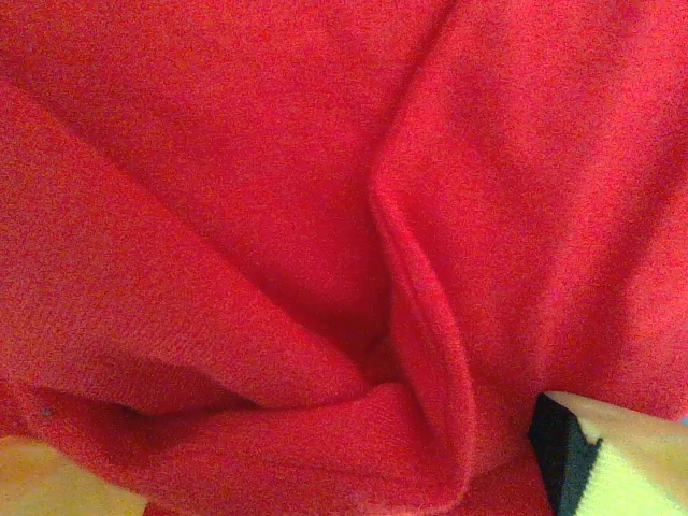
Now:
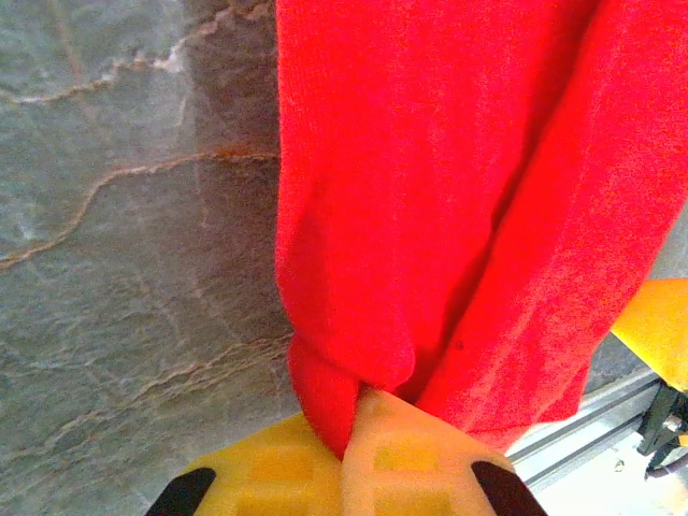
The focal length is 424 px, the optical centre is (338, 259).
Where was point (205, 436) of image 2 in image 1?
out of view
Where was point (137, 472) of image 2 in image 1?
out of view
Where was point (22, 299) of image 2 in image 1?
out of view
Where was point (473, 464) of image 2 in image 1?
on the gripper
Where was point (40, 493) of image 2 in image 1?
out of view
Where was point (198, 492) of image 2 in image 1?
on the gripper
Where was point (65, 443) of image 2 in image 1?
out of view
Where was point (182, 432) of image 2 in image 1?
out of view
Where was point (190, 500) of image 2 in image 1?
on the gripper
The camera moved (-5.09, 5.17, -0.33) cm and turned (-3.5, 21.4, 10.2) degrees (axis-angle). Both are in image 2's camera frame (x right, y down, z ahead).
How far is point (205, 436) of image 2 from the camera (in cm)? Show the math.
Same point in image 1: out of view, so can't triangulate
Estimated depth ~ 9.4 cm
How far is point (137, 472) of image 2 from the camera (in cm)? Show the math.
Same point in image 1: out of view, so can't triangulate
Estimated depth ~ 8.8 cm
